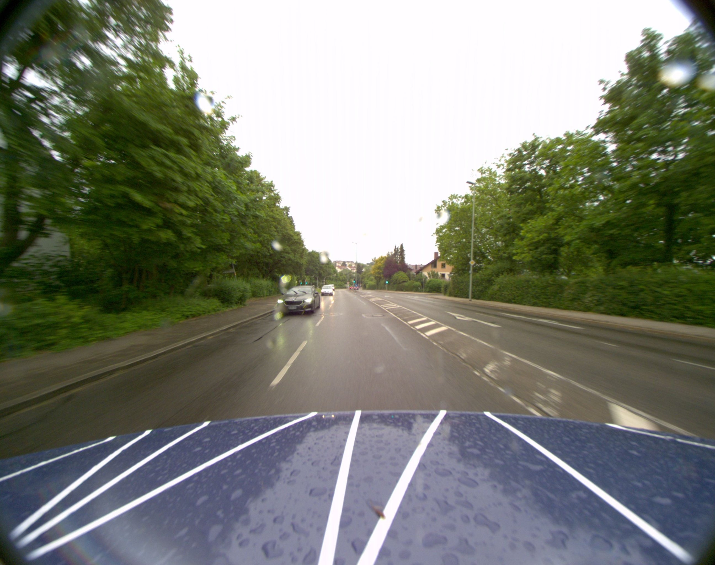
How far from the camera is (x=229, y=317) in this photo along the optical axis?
1233cm

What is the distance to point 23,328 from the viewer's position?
507cm

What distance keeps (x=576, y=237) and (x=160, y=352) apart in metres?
17.2

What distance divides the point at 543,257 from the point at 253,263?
31.5 metres

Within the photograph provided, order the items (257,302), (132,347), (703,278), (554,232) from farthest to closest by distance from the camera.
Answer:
1. (257,302)
2. (554,232)
3. (703,278)
4. (132,347)

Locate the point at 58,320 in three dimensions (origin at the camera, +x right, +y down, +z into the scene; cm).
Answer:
(-677, 79, 565)

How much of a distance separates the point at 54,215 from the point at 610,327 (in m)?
17.3

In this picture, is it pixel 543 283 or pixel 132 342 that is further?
pixel 543 283

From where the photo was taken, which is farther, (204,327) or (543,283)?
(543,283)

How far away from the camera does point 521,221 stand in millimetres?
17467

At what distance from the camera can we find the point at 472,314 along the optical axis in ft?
45.7

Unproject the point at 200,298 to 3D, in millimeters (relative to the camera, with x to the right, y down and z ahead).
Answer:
(-8722, 741, 13816)

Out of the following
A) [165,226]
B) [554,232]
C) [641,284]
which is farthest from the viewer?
[554,232]

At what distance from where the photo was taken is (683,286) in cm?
897

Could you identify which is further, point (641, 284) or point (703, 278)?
point (641, 284)

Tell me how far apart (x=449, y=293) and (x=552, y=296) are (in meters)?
15.9

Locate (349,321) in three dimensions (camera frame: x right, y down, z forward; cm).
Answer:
(-41, 158, 1089)

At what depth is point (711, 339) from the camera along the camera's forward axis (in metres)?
7.52

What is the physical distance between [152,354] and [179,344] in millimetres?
942

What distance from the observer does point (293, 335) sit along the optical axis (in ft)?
27.9

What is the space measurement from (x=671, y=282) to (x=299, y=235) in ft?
105

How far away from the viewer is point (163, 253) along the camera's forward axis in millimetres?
8530

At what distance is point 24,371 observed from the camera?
4.77 m
